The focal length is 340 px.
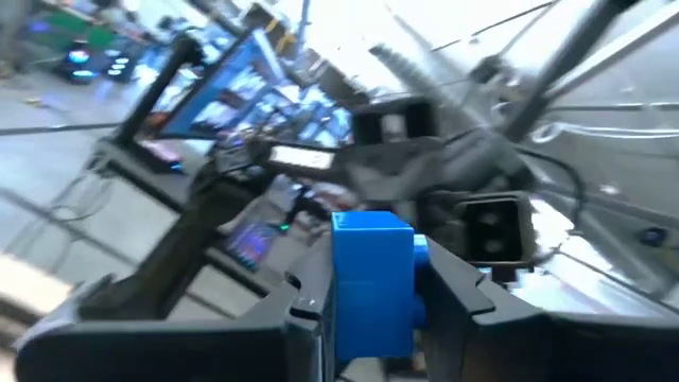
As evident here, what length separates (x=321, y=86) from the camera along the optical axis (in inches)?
178.64

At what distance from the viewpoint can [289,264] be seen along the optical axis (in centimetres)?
131.9

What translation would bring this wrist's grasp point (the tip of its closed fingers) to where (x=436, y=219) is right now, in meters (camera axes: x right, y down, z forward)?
(0.056, -0.002, 0.131)

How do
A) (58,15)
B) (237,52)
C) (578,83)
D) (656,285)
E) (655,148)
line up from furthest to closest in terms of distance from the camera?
(656,285)
(58,15)
(655,148)
(237,52)
(578,83)

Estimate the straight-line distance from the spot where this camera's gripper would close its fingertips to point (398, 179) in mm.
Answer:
107

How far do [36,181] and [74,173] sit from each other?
0.405 metres

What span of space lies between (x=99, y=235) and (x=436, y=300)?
9.371 feet

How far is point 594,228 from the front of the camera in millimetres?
4537

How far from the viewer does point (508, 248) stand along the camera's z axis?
227mm

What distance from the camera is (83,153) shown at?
3.091m

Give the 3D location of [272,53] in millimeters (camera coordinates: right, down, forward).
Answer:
(-239, -478, 1161)

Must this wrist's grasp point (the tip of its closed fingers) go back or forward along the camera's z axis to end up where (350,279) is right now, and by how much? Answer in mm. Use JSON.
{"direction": "back", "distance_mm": 27}

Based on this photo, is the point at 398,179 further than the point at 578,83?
No

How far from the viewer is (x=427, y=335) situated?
0.278 ft

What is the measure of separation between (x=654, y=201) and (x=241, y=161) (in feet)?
14.704

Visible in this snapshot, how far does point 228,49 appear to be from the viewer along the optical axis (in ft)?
2.958

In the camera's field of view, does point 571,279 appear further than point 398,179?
Yes

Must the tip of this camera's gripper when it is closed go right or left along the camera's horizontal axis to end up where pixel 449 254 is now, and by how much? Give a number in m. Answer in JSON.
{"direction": "right", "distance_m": 0.017}

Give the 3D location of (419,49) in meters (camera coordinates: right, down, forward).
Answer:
(0.926, -1.745, 4.112)

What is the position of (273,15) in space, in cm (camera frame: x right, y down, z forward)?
(-93.0, -240.5, 458.2)

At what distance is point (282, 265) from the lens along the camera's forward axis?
1.265 m

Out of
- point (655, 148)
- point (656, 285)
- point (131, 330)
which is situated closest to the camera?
point (131, 330)

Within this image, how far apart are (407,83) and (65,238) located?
3.733 meters

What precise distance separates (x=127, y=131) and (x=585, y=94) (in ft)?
12.422

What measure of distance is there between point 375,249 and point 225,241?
1090mm

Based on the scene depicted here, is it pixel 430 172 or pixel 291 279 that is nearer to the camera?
pixel 291 279

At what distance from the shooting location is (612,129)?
326.1 cm
